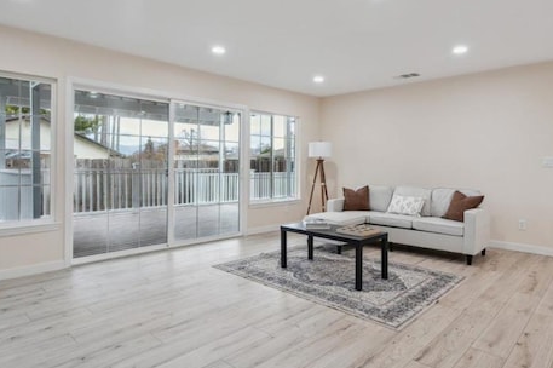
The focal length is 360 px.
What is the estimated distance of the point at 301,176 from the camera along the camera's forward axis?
686 centimetres

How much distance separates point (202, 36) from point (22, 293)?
117 inches

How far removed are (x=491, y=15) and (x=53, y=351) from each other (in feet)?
14.0

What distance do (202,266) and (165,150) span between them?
1.72m

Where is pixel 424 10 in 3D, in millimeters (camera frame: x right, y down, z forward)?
(1295, -1526, 3035)

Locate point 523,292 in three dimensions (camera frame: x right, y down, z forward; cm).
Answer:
(226, 98, 332)

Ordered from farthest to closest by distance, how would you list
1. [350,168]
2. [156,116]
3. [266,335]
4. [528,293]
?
1. [350,168]
2. [156,116]
3. [528,293]
4. [266,335]

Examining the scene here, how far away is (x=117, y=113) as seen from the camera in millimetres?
4516

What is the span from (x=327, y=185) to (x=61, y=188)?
4.54 m

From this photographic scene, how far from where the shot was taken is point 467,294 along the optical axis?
129 inches

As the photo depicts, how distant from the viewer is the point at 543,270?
156 inches

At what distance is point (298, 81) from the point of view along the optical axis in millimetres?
5811

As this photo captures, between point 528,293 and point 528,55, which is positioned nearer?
point 528,293

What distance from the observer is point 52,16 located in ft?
10.9

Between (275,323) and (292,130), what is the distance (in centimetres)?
451

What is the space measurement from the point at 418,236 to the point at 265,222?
255cm

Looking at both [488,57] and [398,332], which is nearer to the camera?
[398,332]

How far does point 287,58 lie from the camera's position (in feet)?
15.0

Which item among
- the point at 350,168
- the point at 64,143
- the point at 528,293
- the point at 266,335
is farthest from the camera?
the point at 350,168

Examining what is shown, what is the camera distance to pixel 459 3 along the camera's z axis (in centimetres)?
287

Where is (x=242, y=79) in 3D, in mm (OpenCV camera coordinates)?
(-536, -1679, 5673)

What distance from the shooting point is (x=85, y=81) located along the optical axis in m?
4.10

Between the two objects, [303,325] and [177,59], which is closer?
[303,325]
